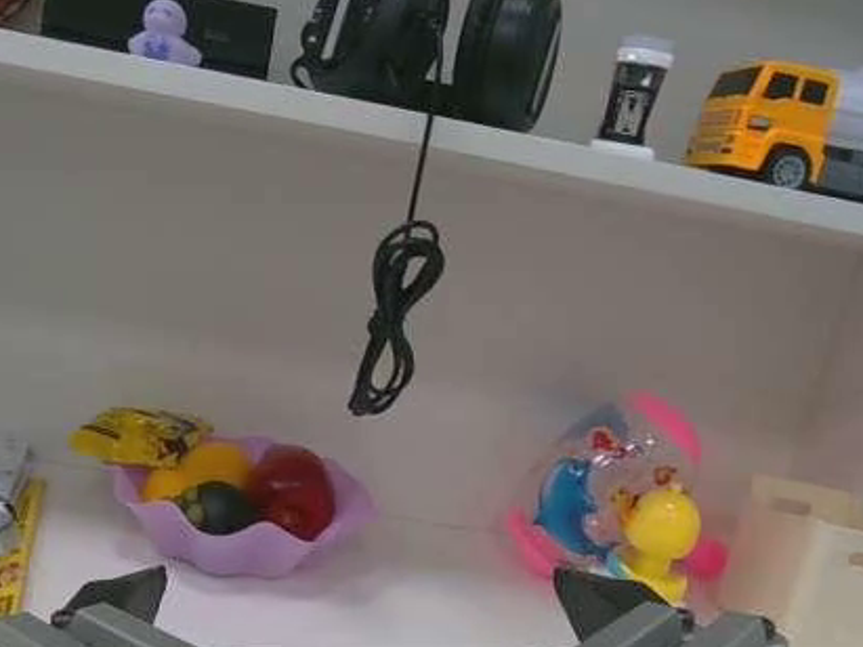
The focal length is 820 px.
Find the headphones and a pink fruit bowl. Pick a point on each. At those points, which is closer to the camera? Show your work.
Headphones: at (370, 40), depth ≈ 46.7 cm
Pink fruit bowl: at (263, 551), depth ≈ 56.5 cm
Comparison: 46.7 < 56.5
Closer to the camera: headphones
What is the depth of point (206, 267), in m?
0.70
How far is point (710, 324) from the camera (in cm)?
73.4
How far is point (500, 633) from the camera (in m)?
0.59
